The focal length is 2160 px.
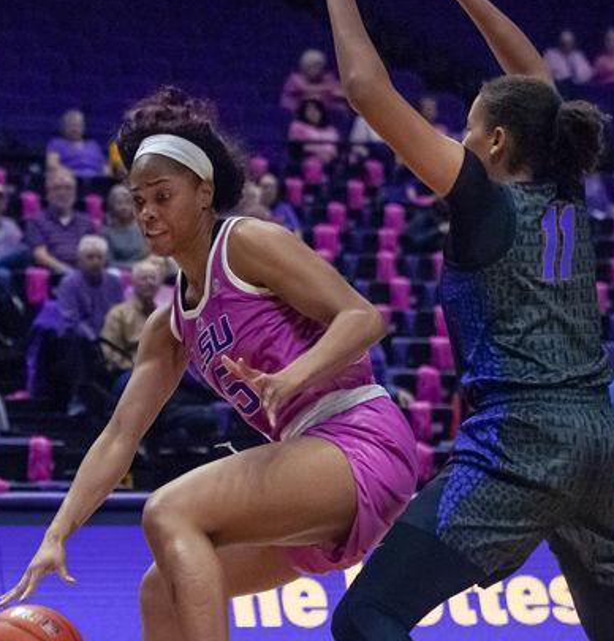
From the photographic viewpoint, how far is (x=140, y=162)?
555cm

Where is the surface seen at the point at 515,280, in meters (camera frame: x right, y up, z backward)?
(0.50, 0.09, -5.16)

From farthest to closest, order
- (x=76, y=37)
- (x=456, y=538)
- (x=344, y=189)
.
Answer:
(x=76, y=37), (x=344, y=189), (x=456, y=538)

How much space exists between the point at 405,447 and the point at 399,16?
736 inches

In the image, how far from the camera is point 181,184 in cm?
553

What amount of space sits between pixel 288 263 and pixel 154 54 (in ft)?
52.5

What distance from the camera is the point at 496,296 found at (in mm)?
5167

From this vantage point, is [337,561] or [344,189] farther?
[344,189]

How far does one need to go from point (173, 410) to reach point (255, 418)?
21.7ft

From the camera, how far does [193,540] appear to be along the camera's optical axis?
5196 millimetres

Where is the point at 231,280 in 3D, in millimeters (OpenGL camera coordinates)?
(-188, 99, -5417)

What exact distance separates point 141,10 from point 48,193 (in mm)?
7221

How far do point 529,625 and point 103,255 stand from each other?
14.0 ft

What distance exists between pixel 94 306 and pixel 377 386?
786 cm

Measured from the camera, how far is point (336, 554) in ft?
17.8

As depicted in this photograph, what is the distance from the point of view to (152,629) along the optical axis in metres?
5.55

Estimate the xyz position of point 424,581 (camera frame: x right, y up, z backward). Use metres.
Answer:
(0.28, -0.62, -5.09)

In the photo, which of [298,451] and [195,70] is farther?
[195,70]

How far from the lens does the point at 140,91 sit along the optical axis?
2029cm

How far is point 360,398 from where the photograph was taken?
5.49 meters

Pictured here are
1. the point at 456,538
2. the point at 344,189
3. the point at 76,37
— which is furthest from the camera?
the point at 76,37

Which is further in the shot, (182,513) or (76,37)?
(76,37)

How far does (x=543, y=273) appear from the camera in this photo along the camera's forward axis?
5.19 m
